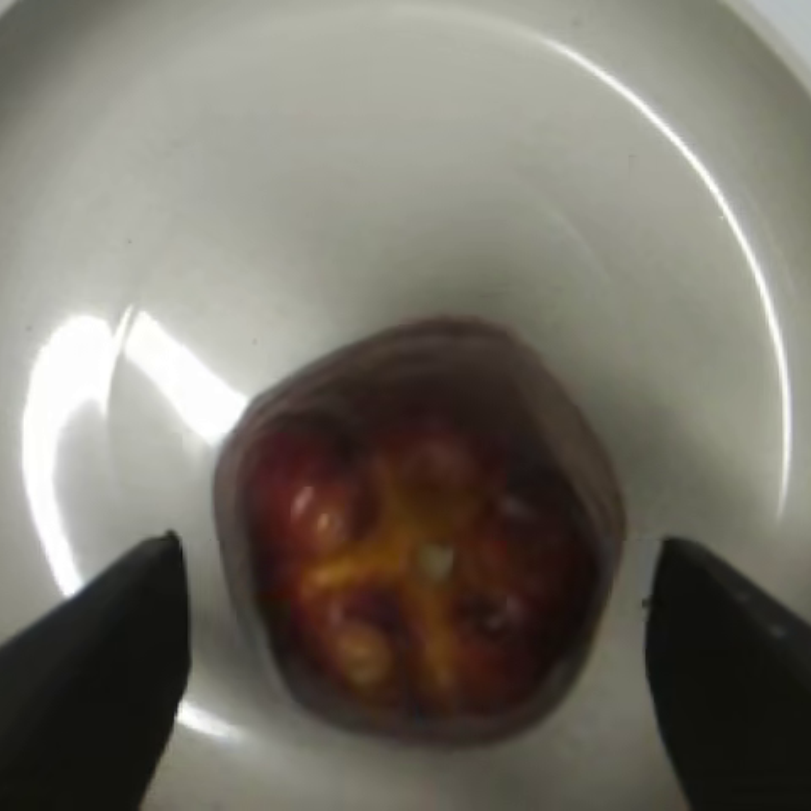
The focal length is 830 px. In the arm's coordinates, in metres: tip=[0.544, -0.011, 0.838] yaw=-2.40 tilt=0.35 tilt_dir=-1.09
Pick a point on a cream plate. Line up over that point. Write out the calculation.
Cream plate: at (737, 222)
Going straight down, the gripper lands at: (387, 523)
Error right in the picture ≈ 0.079 m
Error up in the picture ≈ 0.069 m
Picture right, in the arm's axes = (cos(yaw), sin(yaw)) = (cos(-2.40), sin(-2.40)) = (-0.737, -0.675)
Picture up, in the arm's axes = (-sin(yaw), cos(yaw)) = (0.675, -0.737)
Move = error right × picture right + error up × picture up = 0.079 × (-0.737, -0.675) + 0.069 × (0.675, -0.737) = (-0.012, -0.104) m
New position = tip + move = (0.544, -0.011) + (-0.012, -0.104) = (0.532, -0.115) m
Distance to move = √((-0.012)² + (-0.104)²) = 0.105 m
Lined up already (within 0.02 m)? 0.105 ≥ 0.02, so no
